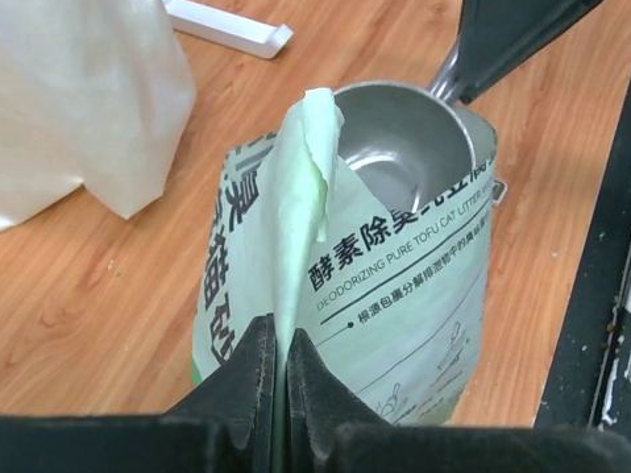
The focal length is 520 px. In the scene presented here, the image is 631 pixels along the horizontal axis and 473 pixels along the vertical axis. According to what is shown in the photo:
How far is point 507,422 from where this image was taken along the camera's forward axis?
1.157 feet

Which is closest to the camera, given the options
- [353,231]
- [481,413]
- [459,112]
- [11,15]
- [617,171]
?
[353,231]

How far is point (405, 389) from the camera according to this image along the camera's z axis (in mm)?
225

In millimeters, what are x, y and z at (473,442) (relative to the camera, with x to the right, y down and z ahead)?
(10, 13, 33)

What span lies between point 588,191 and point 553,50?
0.181 m

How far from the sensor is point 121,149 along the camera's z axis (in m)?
0.367

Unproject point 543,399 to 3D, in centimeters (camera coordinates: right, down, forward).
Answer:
(16.3, 11.7, 36.9)

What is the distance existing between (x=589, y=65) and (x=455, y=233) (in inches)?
16.81

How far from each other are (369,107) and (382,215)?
0.065 meters

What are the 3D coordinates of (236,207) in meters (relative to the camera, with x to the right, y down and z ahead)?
(-0.030, -0.011, 0.198)

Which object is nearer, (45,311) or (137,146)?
(137,146)

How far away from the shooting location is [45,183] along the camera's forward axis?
441 millimetres

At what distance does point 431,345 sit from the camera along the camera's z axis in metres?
0.225

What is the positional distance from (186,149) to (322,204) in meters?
0.386

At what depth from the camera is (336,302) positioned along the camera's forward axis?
0.191 metres

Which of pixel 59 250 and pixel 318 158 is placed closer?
pixel 318 158

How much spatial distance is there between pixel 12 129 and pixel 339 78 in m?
0.311

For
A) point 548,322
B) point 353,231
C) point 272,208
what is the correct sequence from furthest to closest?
1. point 548,322
2. point 353,231
3. point 272,208

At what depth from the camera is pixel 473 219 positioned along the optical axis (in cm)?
21.3

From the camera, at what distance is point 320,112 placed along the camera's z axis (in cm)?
15.3

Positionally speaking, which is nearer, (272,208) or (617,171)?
(272,208)

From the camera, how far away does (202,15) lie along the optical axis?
1.898ft

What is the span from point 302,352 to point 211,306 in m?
0.091
